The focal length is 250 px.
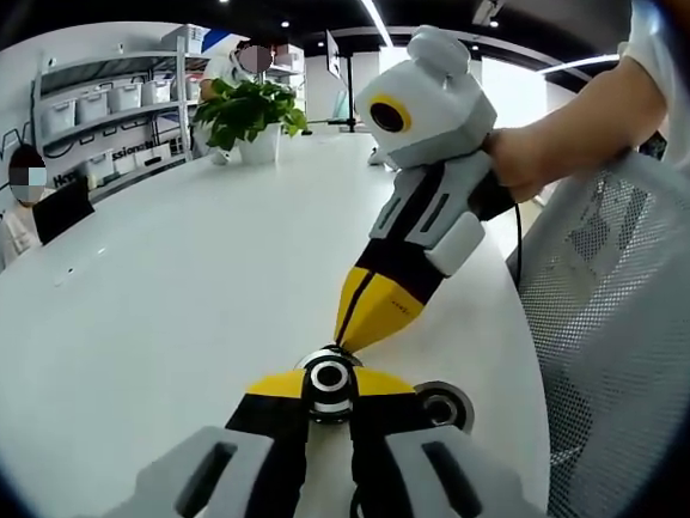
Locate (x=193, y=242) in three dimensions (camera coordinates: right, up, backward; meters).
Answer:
(-0.201, 0.022, -0.292)

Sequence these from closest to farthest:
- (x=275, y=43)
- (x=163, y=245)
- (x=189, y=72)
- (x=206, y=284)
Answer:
(x=206, y=284) → (x=163, y=245) → (x=189, y=72) → (x=275, y=43)

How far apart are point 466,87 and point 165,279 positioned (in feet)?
1.011

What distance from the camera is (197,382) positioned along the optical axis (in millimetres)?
130

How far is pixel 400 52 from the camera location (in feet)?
13.257

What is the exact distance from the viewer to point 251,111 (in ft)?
2.005

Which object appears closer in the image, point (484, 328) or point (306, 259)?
point (484, 328)

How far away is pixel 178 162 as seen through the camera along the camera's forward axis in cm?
206.7

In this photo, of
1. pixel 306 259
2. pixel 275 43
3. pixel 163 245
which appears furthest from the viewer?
pixel 275 43

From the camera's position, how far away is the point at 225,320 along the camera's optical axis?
0.180 metres

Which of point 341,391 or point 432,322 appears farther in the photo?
point 432,322

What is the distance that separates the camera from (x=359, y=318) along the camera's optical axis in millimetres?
134

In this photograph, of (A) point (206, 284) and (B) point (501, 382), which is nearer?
(B) point (501, 382)

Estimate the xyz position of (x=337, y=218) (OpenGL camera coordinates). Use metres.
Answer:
(-0.010, 0.056, -0.346)

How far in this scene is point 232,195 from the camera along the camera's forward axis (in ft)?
1.487

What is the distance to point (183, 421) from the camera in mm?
104

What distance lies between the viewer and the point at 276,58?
3.186 meters

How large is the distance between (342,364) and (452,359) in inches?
3.12

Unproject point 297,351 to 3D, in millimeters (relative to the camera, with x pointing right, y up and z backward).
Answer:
(-32, -62, -160)

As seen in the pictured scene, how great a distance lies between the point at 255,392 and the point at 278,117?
76.8cm

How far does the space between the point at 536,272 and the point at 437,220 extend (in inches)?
7.14

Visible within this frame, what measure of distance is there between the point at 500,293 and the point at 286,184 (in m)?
0.438

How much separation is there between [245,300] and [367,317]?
0.387ft
